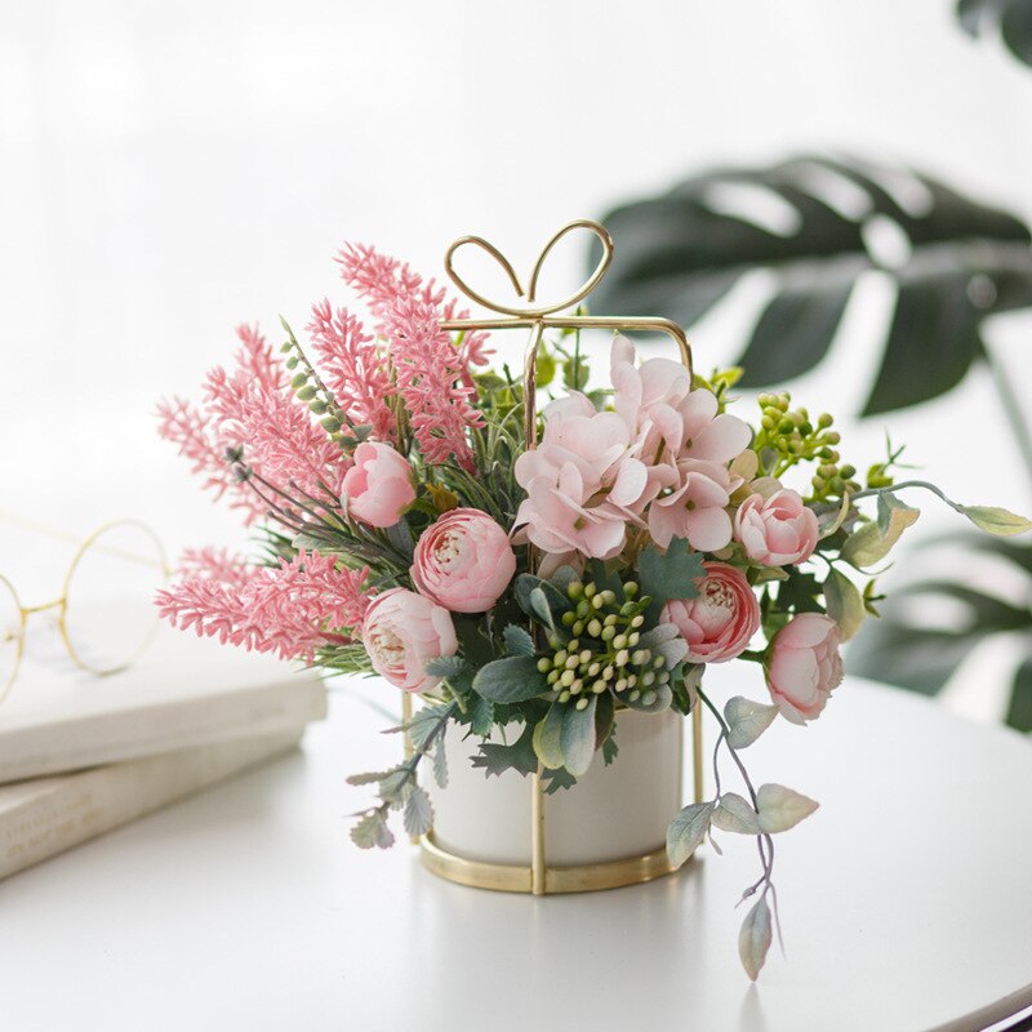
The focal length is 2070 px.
Of the white ceramic pot and the gold metal frame seen at (546, 321), name the bigger one.
(A) the gold metal frame (B) the white ceramic pot

A

length the gold bow-shaped handle please
(A) 57 millimetres (B) 28 millimetres

A

Estimate how far from the lens the pink astilbe plume seen at (268, 601) is.
(A) 696 millimetres (B) 2665 millimetres (C) 1362 millimetres

A

Grasp planning: width of the gold metal frame seen at (546, 321)?
(A) 156 millimetres (B) 105 millimetres

B

